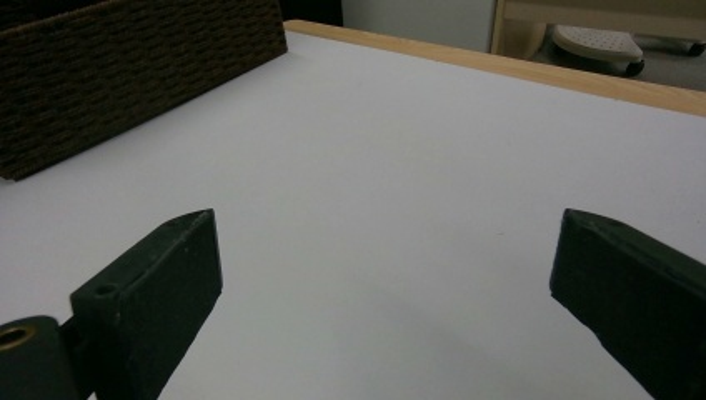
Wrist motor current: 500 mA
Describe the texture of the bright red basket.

The basket isn't bright red; it's dark brown, with a woven texture.

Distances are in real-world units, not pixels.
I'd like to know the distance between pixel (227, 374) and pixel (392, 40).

About 0.526 meters.

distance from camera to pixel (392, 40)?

About 0.570 meters.

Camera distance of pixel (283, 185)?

About 0.308 meters.

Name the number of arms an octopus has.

Eight arms

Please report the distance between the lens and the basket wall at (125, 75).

About 0.388 meters.

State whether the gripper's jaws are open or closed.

The gripper's jaws are open.

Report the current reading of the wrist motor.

The wrist motor current is 500 mA.

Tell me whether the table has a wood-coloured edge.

Yes, the table has a light wood-coloured edge.

